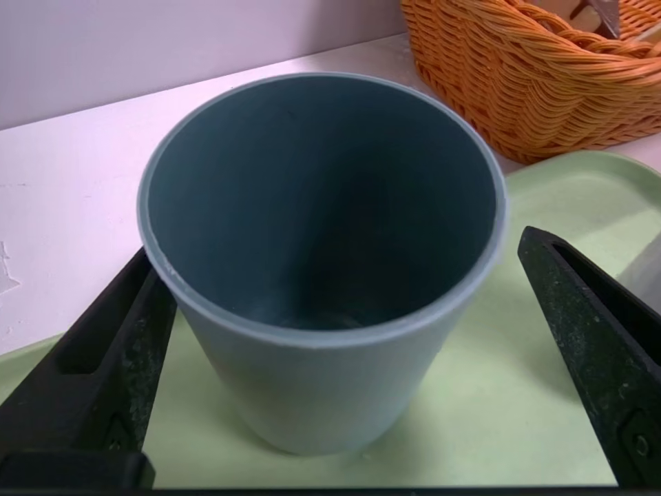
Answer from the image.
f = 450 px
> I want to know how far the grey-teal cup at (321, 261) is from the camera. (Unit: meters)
0.160 m
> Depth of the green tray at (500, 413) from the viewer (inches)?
6.6 in
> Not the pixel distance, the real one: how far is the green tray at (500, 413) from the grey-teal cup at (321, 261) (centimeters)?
8.8 cm
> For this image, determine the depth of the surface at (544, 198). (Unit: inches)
9.1 in
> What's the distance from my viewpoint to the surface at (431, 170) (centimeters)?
11.1 cm
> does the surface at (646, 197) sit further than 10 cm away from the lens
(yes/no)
yes
